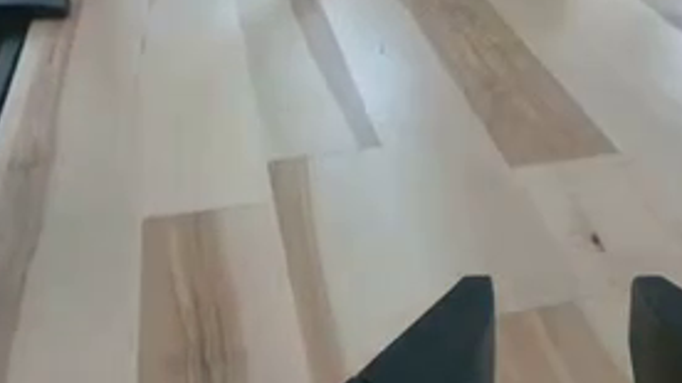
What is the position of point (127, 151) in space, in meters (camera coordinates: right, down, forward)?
(-0.079, -0.015, 0.323)

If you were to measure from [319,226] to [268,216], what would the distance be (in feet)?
0.061

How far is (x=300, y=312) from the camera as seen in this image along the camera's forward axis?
0.243 meters

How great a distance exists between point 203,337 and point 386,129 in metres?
0.126

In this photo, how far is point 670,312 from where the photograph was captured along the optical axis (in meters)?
0.087

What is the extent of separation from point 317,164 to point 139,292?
8.5 centimetres

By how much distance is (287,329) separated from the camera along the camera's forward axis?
0.237 metres

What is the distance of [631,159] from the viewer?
303 millimetres

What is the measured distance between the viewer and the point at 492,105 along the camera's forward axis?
0.343m

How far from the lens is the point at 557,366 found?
8.61 inches

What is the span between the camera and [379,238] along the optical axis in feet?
0.886

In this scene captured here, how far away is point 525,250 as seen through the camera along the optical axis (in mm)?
261

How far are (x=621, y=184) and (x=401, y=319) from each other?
108mm

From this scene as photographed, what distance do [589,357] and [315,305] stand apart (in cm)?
8.2

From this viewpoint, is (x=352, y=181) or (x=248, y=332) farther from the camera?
(x=352, y=181)

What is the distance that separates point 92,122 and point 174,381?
0.152 meters

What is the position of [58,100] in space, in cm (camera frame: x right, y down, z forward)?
(-11.5, -3.9, 36.0)

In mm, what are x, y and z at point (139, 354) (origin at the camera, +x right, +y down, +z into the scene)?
(-53, 44, 234)

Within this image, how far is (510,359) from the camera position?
22.2 cm

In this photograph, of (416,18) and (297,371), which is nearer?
(297,371)

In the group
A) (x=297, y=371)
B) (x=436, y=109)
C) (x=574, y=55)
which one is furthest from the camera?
(x=574, y=55)

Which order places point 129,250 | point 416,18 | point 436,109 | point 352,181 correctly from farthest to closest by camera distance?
point 416,18
point 436,109
point 352,181
point 129,250

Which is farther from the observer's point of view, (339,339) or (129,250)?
(129,250)
